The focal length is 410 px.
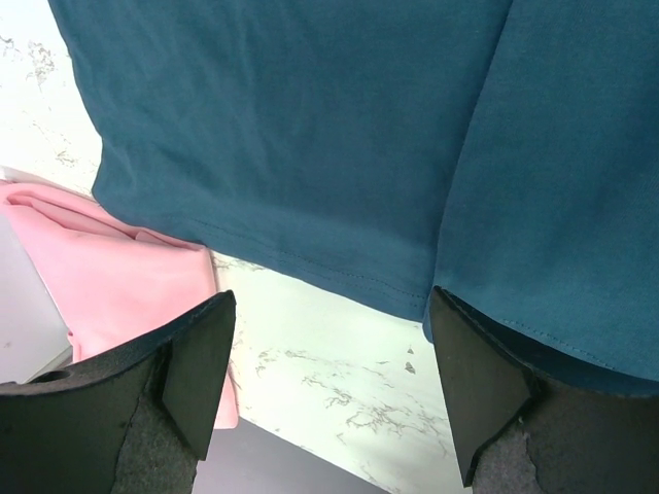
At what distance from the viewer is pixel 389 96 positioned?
0.505 feet

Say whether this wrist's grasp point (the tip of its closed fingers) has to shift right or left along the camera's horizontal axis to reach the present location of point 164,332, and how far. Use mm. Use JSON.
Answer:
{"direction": "left", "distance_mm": 42}

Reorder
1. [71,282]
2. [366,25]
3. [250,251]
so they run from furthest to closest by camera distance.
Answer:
[71,282]
[250,251]
[366,25]

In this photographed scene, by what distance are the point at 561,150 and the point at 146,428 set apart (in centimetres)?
14.8

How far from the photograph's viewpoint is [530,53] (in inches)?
5.01

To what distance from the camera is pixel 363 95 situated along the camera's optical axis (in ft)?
0.518

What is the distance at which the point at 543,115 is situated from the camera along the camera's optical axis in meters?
0.136

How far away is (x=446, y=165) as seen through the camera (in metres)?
0.160

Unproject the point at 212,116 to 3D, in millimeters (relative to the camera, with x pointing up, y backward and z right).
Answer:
(64, -195, -60)

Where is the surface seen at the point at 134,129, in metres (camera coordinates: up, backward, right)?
(0.066, -0.222, -0.111)

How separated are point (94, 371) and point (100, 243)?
0.219m

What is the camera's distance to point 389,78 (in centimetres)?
15.1

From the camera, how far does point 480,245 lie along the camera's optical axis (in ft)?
0.566

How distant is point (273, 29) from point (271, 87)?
0.076 ft

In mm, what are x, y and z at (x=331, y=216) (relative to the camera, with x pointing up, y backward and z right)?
(16, -198, -2)

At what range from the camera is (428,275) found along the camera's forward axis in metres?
0.193

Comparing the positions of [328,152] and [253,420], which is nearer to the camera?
[328,152]

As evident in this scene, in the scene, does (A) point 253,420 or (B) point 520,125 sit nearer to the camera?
(B) point 520,125

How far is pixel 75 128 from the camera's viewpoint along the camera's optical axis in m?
0.249

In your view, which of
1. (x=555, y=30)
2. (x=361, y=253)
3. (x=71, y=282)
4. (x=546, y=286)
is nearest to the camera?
(x=555, y=30)

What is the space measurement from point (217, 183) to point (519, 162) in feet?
0.485

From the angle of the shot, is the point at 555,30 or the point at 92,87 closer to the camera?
the point at 555,30

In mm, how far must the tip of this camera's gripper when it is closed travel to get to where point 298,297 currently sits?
102

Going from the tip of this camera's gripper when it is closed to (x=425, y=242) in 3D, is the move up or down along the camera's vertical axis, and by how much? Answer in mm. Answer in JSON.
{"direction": "up", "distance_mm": 21}

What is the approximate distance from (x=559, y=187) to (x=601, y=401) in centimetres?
11.3

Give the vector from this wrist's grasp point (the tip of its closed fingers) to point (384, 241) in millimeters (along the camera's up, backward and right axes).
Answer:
(22, -43, 25)
